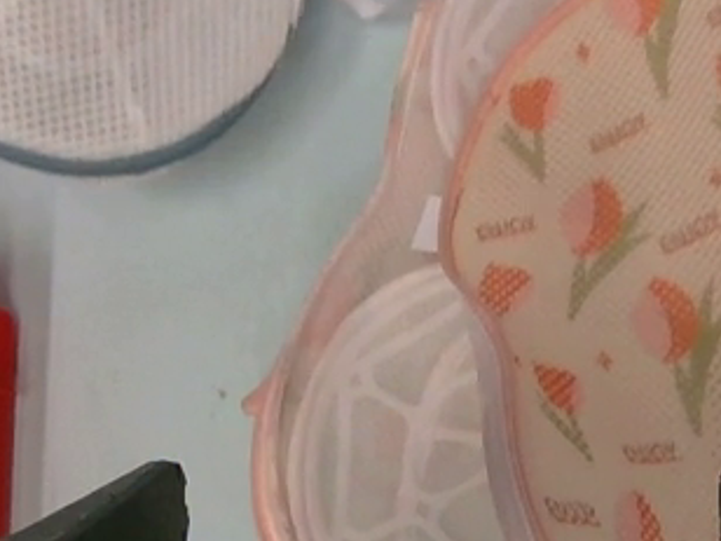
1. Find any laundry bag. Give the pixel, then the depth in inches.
(703,256), 11.5 inches
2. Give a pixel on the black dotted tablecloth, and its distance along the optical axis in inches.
I don't see any black dotted tablecloth in this image.
